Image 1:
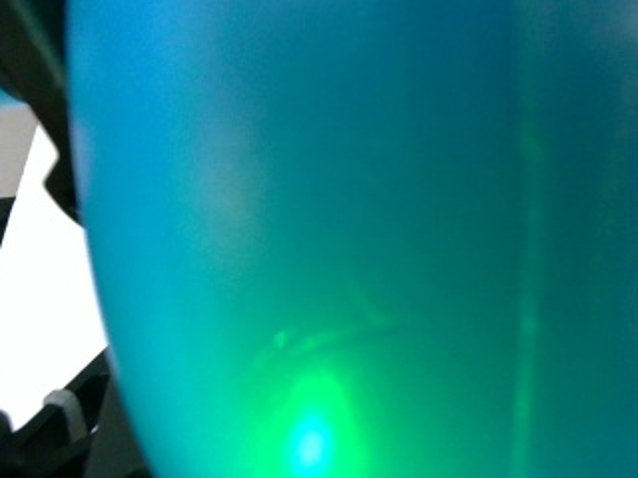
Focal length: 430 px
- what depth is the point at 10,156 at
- 41.1in.
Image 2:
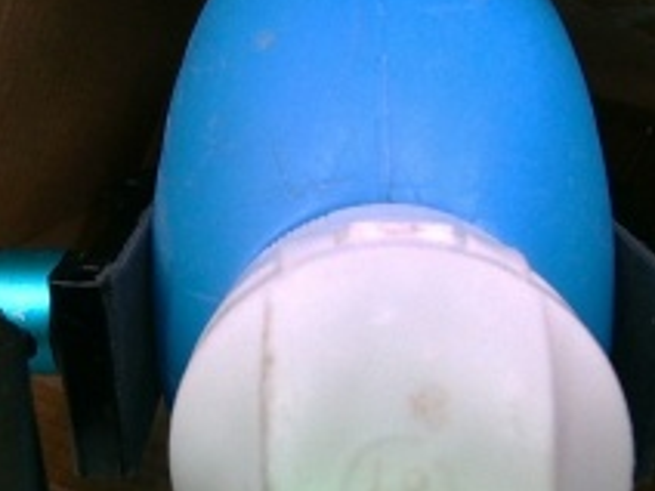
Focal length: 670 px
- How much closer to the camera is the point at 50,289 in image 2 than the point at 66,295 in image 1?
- 6.4in.
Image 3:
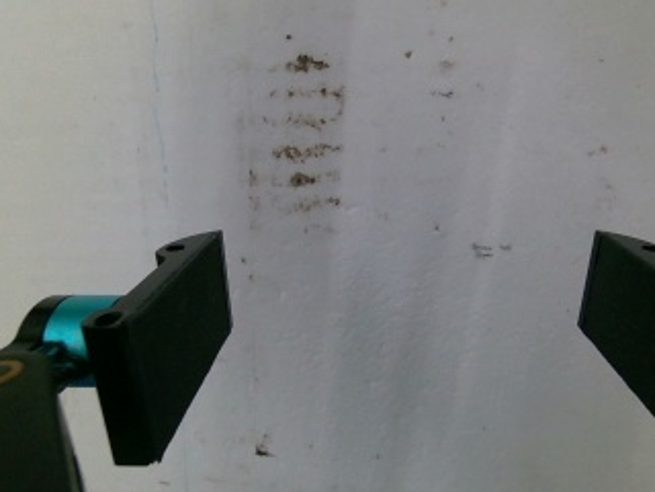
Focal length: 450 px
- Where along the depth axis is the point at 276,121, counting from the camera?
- 7.2in.
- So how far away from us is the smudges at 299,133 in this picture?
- 7.2in.
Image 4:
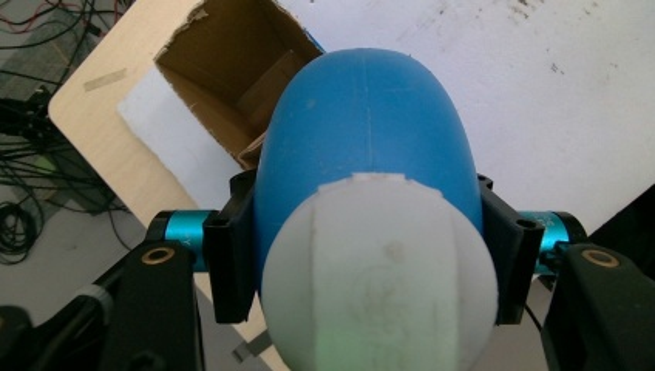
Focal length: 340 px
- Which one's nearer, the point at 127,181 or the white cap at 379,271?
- The white cap at 379,271.
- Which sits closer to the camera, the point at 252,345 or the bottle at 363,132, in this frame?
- The bottle at 363,132.
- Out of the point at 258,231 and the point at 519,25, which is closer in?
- The point at 258,231.
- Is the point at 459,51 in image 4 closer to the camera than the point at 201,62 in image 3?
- No.
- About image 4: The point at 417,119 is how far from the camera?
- 3.4in.
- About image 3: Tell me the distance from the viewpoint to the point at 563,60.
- 6.2in.
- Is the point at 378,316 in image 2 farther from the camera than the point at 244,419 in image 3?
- No.
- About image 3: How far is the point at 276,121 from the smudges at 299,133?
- 0.4in.
